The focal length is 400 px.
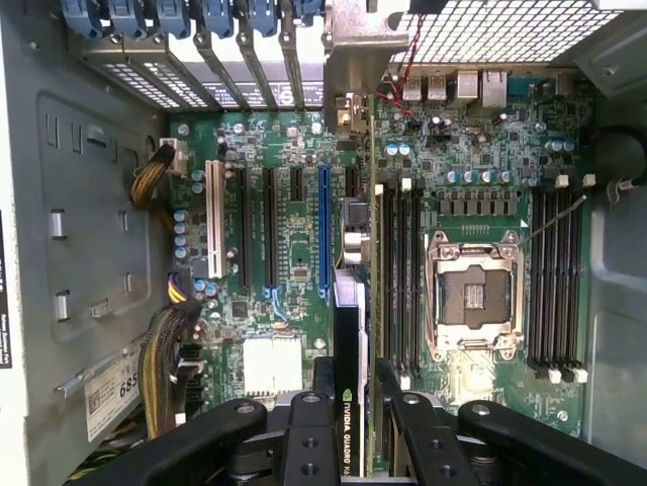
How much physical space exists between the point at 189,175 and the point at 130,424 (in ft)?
0.569

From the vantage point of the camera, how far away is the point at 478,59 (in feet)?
0.824

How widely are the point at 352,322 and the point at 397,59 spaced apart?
184 millimetres

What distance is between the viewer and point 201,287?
299 millimetres

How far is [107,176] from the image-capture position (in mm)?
227

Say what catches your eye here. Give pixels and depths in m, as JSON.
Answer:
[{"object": "motherboard", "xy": [293, 218], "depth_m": 0.302}]

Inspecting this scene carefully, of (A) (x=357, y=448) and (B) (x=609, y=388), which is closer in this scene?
(A) (x=357, y=448)

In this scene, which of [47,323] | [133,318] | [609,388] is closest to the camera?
[47,323]

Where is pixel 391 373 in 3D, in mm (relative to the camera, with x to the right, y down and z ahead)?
(24, 45, 144)

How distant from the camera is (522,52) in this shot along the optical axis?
242 mm

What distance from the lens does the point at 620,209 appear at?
0.284 meters

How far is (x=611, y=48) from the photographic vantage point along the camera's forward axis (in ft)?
0.726

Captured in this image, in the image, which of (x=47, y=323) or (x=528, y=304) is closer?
(x=47, y=323)

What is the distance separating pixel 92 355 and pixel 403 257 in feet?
0.693

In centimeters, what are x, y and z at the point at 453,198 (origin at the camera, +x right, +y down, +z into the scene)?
(9.7, -3.6, 30.1)

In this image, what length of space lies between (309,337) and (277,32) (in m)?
0.212

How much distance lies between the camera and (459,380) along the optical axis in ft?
1.032

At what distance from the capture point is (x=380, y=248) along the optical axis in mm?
302
